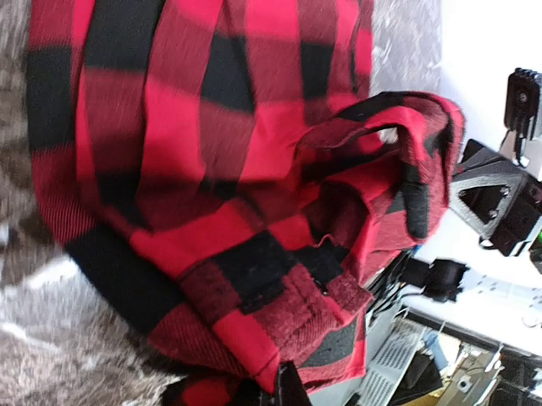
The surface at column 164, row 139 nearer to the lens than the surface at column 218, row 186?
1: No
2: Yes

2

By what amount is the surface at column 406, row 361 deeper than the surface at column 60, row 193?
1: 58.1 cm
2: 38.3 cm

1

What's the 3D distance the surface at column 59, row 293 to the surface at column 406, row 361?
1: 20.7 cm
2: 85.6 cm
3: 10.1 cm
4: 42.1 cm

2

